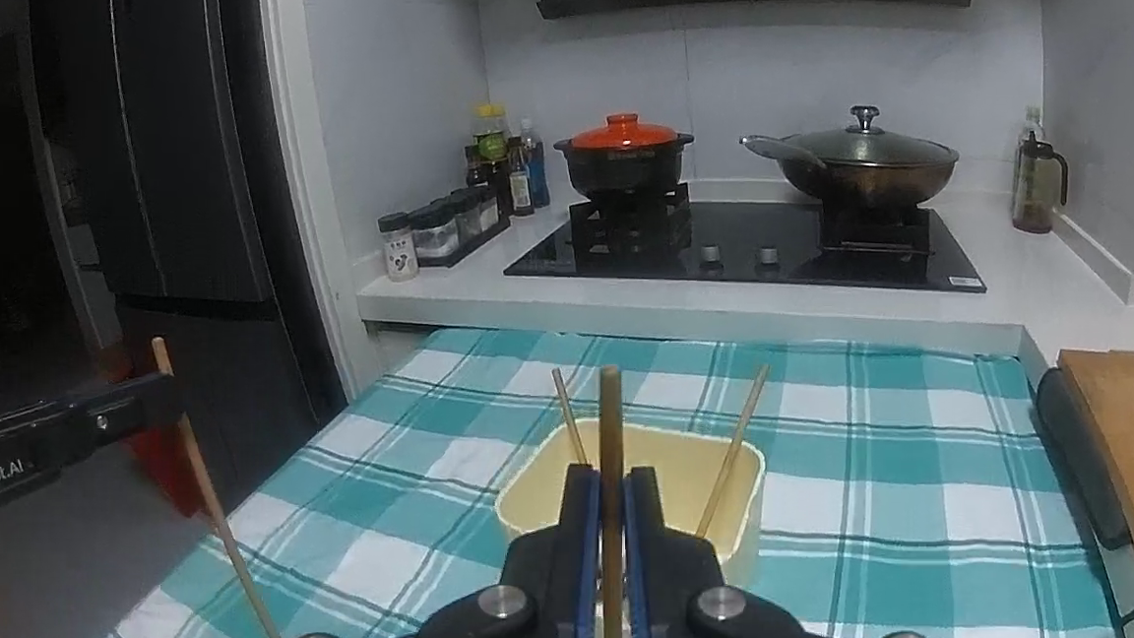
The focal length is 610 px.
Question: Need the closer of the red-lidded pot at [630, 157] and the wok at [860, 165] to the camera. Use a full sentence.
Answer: Of the red-lidded pot at [630, 157] and the wok at [860, 165], the shallower in depth is the wok.

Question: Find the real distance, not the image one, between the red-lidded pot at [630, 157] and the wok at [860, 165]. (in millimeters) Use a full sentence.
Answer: The Euclidean distance from the red-lidded pot at [630, 157] to the wok at [860, 165] measures 372 mm.

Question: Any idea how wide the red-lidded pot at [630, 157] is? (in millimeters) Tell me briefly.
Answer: In reality, the red-lidded pot at [630, 157] is 198 mm wide.

